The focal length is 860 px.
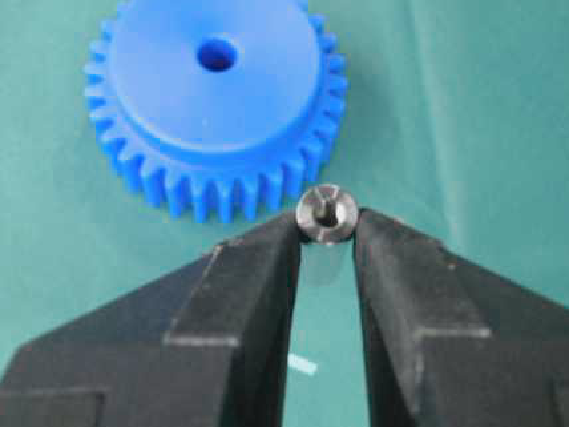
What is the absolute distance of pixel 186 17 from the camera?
286mm

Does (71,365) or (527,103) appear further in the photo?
(527,103)

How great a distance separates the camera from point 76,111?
1.047 feet

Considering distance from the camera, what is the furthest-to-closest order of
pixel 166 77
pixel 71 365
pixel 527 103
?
pixel 527 103 → pixel 166 77 → pixel 71 365

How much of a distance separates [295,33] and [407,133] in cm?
6.3

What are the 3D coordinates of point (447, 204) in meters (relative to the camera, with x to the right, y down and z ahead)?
(0.060, -0.003, 0.315)

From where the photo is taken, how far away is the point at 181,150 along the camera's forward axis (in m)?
0.274

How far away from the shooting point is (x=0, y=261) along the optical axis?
300 mm

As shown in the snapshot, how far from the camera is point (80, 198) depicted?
30.9cm

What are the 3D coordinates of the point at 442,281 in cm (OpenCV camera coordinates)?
(2.0, 0.9, 10.9)

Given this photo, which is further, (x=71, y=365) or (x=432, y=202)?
(x=432, y=202)

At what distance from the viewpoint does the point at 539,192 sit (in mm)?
319

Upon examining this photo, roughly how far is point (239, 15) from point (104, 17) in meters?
0.071

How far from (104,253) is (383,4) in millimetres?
146

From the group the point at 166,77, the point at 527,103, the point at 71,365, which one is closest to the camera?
the point at 71,365

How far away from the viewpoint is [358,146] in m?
0.321

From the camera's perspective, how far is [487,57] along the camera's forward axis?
336mm

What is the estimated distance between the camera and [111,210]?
30.8 centimetres

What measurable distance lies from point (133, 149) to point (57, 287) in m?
0.056

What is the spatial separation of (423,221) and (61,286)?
0.129m

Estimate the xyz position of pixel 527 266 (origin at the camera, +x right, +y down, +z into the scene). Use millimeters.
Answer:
(88, 19, 309)
